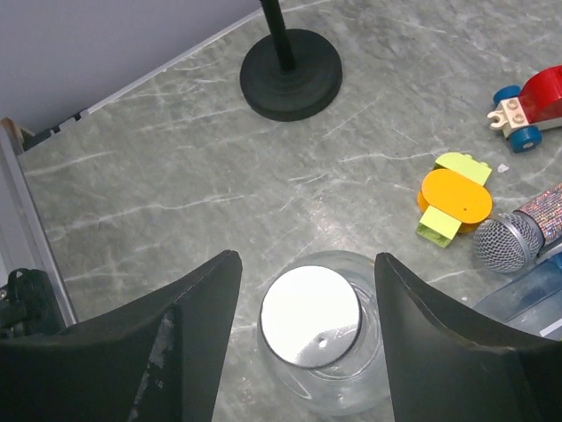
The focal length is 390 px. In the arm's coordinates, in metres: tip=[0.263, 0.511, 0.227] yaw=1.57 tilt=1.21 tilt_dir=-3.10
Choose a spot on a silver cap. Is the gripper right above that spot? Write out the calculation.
Silver cap: pixel (309, 322)
Spot straight below the gripper: (342, 310)
Offset right in the image ≈ 0.005 m, after correcting for the viewing angle (in raw pixels, the point is left of the landing spot)
Offset up in the image ≈ -0.024 m
Image right, in the arm's axes = (cos(yaw), sin(yaw)) = (cos(1.57), sin(1.57)) = (0.001, 1.000)
Image up, in the arm's axes = (-sin(yaw), cos(yaw)) = (-1.000, 0.001)
Move = offset right * image right + offset up * image up = 0.005 * (0.001, 1.000) + (-0.024) * (-1.000, 0.001) = (0.024, 0.005) m
Goal = tip + move = (0.263, 0.511) + (0.024, 0.005) = (0.287, 0.516) m
Length of the move = sqrt(0.024^2 + 0.005^2) = 0.025 m
Lined up (within 0.02 m)? 0.025 >= 0.02, so no
